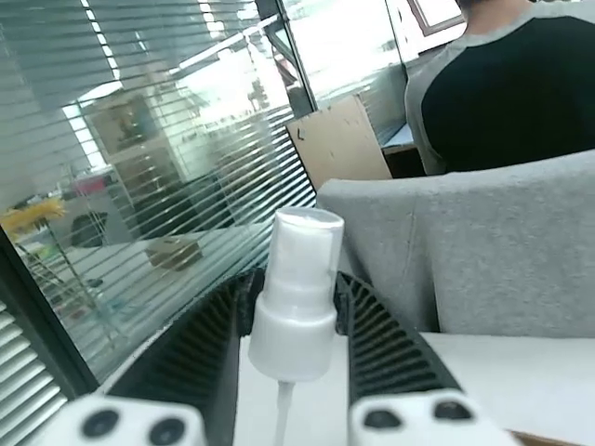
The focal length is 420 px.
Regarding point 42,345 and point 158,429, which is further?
point 42,345

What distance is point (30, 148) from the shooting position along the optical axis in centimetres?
67.2

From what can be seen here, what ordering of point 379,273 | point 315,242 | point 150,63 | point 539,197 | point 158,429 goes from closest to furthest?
point 158,429 → point 315,242 → point 539,197 → point 379,273 → point 150,63

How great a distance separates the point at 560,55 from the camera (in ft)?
1.899

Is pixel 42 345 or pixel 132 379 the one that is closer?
pixel 132 379

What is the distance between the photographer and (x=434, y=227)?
46.5cm

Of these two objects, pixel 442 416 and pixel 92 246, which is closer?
pixel 442 416

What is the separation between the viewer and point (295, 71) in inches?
50.22

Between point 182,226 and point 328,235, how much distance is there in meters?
0.810

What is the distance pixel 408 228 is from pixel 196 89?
0.673m

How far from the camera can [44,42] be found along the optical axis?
0.706 metres

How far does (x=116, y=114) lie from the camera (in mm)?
797

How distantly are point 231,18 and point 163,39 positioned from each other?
252 mm

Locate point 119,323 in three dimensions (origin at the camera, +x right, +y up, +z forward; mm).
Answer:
(-336, -181, 759)

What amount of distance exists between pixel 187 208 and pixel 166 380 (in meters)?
0.850

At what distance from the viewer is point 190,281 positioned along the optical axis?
88.8 centimetres

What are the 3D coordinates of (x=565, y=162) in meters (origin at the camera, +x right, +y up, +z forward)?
(0.238, 0.056, 0.386)

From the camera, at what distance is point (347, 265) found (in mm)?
592

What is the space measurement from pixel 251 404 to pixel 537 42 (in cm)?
62.6

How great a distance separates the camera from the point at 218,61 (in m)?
1.023

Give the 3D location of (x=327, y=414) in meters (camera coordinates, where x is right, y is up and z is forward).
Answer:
(0.024, -0.210, 0.460)

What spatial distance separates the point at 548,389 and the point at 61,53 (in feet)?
2.822

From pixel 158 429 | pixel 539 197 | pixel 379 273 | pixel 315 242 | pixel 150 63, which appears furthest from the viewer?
pixel 150 63
